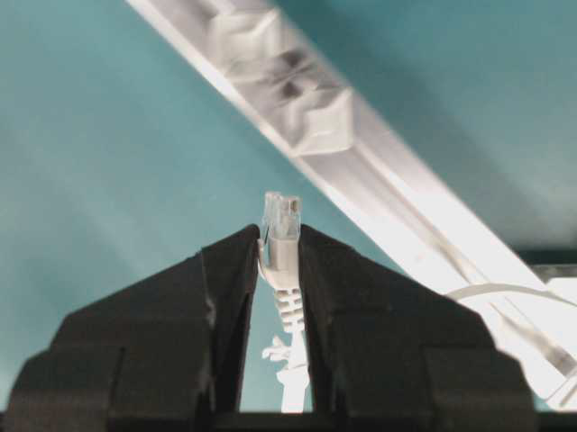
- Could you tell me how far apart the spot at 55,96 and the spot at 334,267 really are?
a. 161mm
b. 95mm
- a.
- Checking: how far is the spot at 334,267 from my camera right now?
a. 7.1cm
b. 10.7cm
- b.
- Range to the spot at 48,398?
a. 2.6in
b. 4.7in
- a.
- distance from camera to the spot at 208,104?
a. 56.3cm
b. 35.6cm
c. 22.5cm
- c.
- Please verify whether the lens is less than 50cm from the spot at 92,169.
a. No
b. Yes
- b.
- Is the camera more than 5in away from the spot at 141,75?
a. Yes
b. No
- a.
